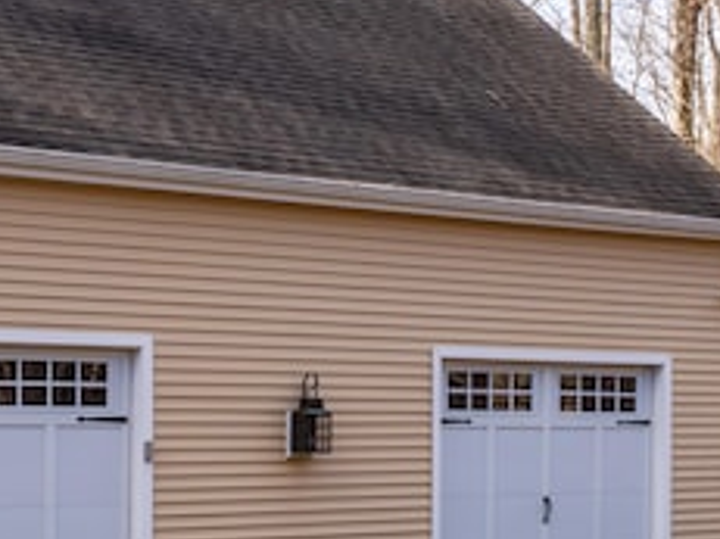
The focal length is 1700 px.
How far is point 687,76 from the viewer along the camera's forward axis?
81.2 ft

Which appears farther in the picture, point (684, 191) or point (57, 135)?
point (684, 191)

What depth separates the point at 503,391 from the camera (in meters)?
13.0

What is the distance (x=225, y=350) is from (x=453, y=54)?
14.6 ft

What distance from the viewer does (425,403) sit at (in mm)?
12295

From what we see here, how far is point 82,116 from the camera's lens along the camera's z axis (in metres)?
10.7

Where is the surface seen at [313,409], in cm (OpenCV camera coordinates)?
(-32, 94, 1151)

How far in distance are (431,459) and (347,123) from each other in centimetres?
251

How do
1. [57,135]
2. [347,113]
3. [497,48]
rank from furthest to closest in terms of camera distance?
[497,48]
[347,113]
[57,135]

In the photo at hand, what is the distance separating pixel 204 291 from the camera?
36.6 feet

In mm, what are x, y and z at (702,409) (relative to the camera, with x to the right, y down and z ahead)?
(2726, 1119, 14000)

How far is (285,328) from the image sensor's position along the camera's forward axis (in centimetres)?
1152

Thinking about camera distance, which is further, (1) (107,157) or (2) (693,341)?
(2) (693,341)

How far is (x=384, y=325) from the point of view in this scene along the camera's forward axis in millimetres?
12070

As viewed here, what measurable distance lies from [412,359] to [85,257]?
2.77 m

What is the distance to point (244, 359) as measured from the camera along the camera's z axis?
11328mm

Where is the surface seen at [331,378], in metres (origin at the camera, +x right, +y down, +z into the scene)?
(-0.20, 0.75, 11.77)

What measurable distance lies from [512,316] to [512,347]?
0.23m

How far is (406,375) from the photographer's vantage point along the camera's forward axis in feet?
40.0

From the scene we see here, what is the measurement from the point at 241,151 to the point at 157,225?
845 millimetres

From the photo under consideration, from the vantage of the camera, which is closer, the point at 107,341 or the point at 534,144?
the point at 107,341

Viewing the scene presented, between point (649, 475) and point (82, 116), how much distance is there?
18.7 feet

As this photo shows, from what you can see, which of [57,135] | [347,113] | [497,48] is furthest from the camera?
[497,48]
